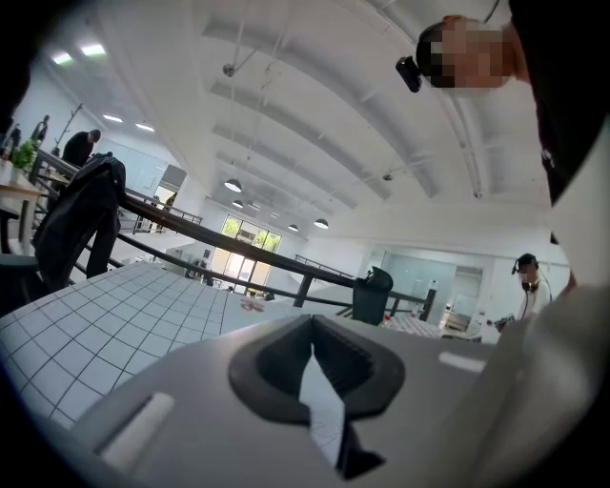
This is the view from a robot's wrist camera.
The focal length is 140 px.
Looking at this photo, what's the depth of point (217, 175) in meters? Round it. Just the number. 4.9
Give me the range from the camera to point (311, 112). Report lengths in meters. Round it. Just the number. 2.3
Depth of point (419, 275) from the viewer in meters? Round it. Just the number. 4.1
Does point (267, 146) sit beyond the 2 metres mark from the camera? yes
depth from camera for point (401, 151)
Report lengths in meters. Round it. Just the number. 2.2
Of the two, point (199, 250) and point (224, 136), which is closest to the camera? point (224, 136)
